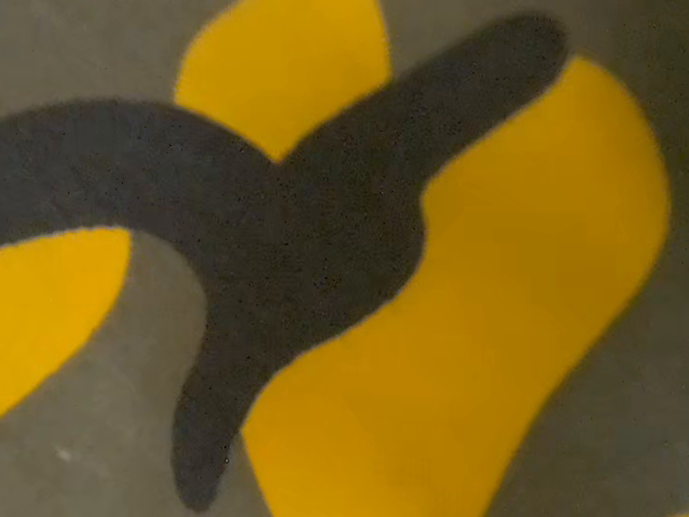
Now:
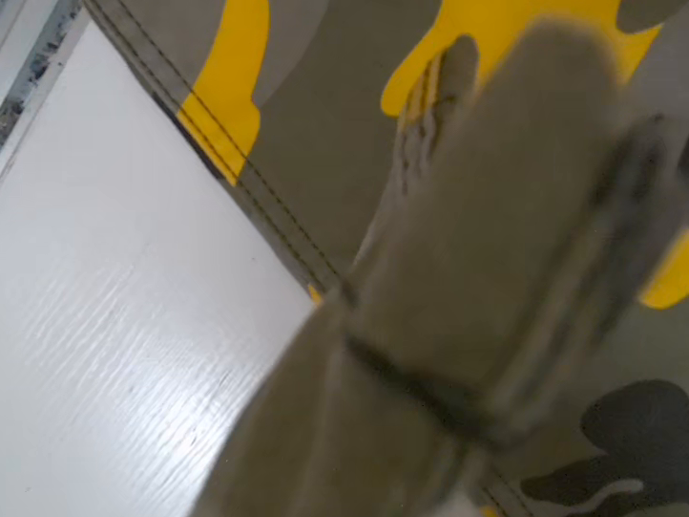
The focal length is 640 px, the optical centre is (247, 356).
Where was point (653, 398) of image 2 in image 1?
out of view
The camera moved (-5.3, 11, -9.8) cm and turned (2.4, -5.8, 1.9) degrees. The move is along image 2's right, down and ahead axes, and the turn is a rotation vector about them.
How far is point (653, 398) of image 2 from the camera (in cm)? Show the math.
Same point in image 1: out of view, so can't triangulate
Estimated depth ≈ 20.2 cm
